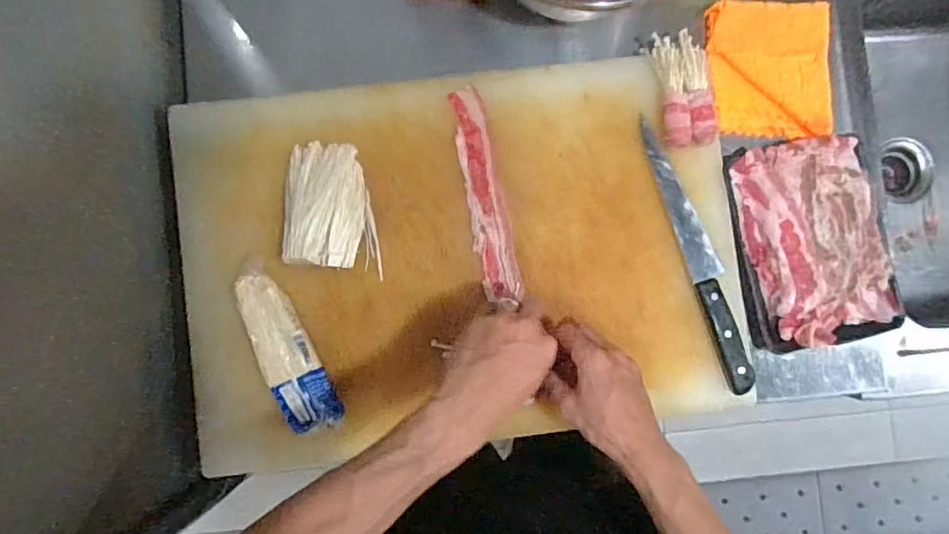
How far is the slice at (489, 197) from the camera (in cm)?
59.4
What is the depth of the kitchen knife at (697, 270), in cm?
59.6
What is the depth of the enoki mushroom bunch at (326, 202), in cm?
57.6
